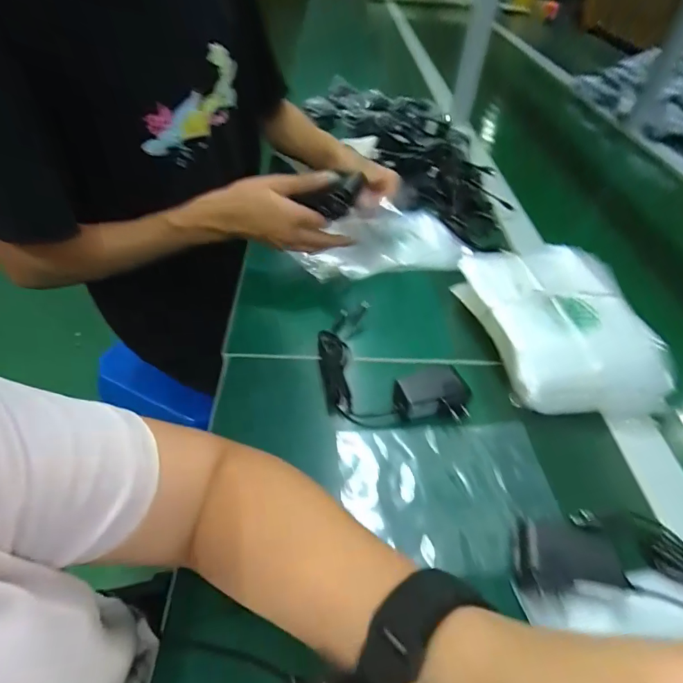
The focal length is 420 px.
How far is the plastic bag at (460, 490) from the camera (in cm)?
36.9
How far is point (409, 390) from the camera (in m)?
0.439
